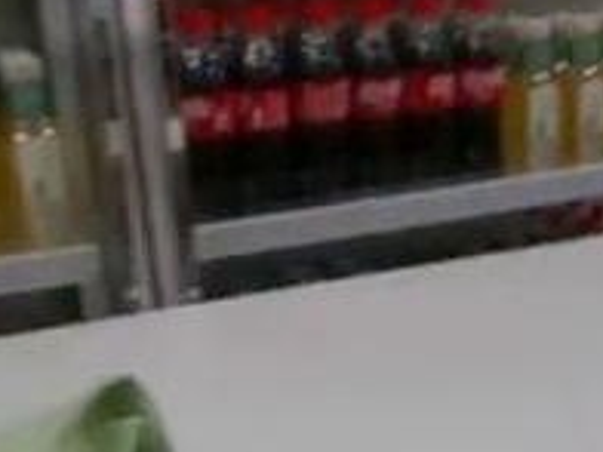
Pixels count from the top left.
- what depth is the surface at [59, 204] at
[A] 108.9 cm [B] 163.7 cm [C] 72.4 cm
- A
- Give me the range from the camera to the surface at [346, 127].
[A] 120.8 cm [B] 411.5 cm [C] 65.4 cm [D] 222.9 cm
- A
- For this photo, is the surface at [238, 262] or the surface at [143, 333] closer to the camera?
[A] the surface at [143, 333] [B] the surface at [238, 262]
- A
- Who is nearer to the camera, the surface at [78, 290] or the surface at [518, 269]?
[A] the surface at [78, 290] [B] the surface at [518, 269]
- B
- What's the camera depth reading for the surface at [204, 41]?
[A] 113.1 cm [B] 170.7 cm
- A
